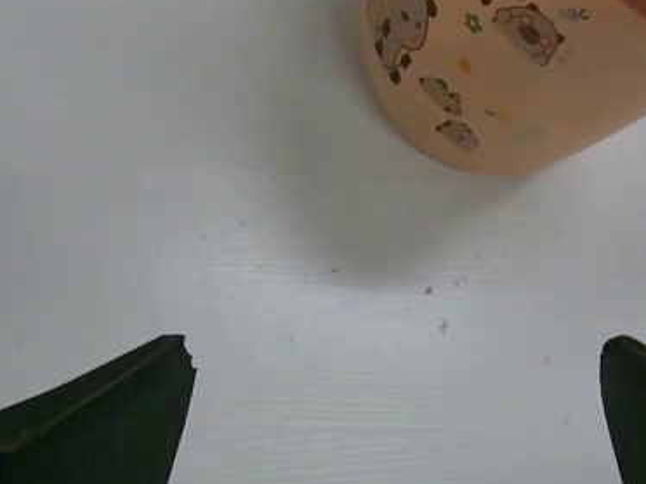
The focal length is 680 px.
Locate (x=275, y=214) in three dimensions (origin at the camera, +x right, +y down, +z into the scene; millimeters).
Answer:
(-30, -18, 455)

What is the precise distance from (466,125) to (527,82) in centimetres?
7.0

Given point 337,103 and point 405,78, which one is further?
point 337,103

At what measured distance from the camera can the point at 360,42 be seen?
51.2 centimetres

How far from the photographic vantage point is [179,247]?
43.0 centimetres

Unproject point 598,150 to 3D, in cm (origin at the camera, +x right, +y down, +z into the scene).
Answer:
(23.7, -8.0, 56.2)

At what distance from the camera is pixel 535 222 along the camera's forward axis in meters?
0.52

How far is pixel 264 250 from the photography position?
0.45 m

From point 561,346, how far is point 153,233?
302 mm

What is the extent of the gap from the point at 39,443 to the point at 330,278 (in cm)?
36.2

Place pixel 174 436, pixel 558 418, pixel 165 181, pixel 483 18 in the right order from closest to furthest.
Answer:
pixel 174 436
pixel 483 18
pixel 165 181
pixel 558 418

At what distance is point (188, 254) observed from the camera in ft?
1.41

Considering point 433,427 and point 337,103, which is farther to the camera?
point 337,103

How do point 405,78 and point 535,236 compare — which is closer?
point 405,78

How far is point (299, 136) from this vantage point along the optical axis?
0.48 m

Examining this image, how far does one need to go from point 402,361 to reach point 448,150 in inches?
5.93

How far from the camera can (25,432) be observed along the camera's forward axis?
0.09 metres

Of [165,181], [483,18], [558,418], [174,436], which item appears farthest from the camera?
[558,418]

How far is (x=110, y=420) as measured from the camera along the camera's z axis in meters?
0.12

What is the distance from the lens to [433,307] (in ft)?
1.55

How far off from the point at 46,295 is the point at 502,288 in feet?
0.99

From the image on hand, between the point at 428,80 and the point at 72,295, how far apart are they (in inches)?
9.76

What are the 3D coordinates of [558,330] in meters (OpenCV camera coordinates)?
(0.180, 0.068, 0.500)
